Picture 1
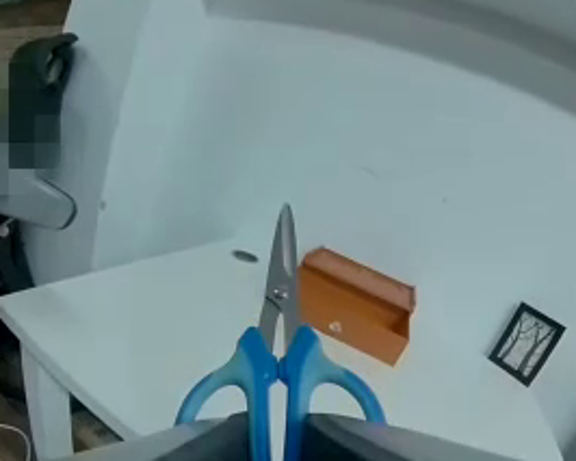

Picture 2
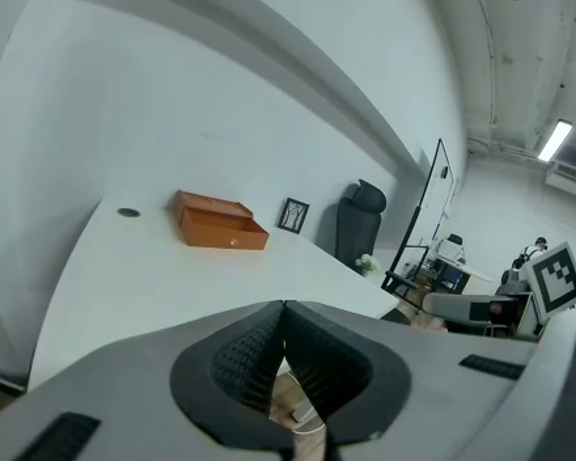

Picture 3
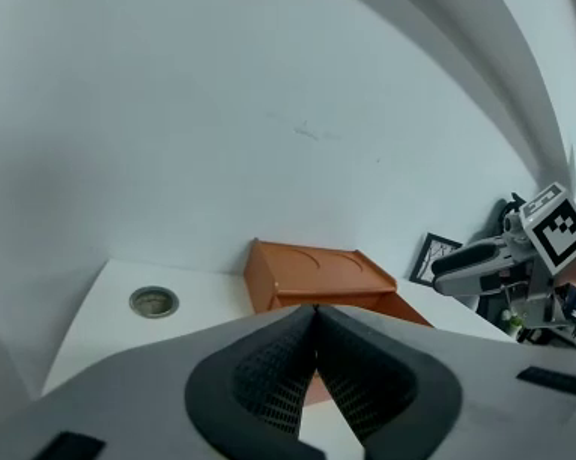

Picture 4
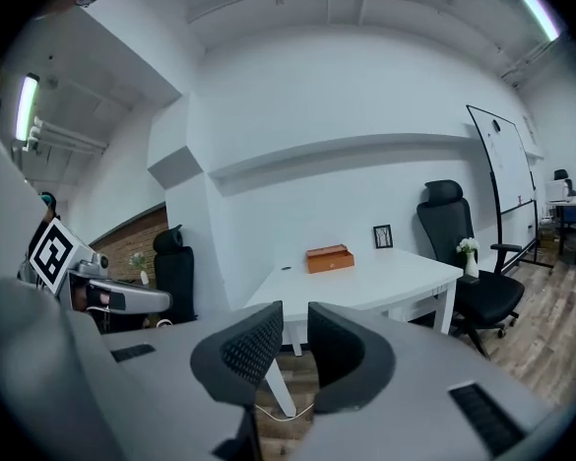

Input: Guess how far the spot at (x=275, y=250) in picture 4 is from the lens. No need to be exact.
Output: around 1107 millimetres
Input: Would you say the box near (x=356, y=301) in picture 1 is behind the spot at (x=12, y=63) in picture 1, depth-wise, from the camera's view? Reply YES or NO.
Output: NO
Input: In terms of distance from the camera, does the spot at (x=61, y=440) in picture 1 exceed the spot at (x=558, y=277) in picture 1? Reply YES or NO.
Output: NO
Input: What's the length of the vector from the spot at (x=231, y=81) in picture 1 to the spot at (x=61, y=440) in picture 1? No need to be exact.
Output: around 953 millimetres
